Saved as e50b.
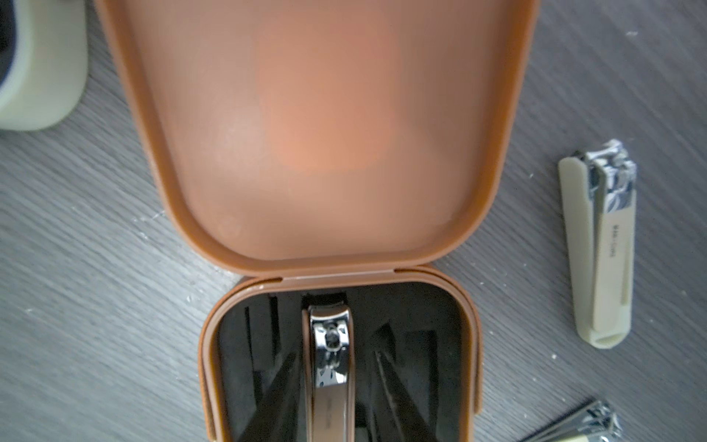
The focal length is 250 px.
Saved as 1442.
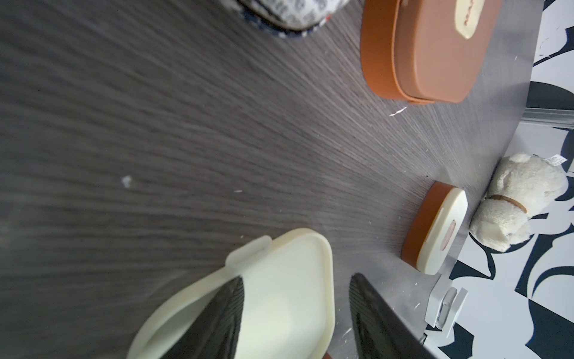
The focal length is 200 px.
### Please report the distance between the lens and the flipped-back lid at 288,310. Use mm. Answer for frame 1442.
I'd estimate 126 millimetres.

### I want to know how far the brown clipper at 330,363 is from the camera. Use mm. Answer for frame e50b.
It's about 80 millimetres away.

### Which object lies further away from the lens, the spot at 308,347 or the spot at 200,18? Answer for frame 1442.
That's the spot at 308,347.

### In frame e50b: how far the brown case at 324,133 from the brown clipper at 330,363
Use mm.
Just about 68 millimetres.

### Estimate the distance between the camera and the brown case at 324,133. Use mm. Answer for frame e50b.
It's 76 millimetres away.

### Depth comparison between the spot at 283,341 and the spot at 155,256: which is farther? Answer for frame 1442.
I'd go with the spot at 283,341.

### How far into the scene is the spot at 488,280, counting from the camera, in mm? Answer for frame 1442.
593 millimetres or so.

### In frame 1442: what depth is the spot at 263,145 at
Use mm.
Around 85 millimetres.

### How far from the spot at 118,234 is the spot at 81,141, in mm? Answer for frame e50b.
About 35 millimetres.

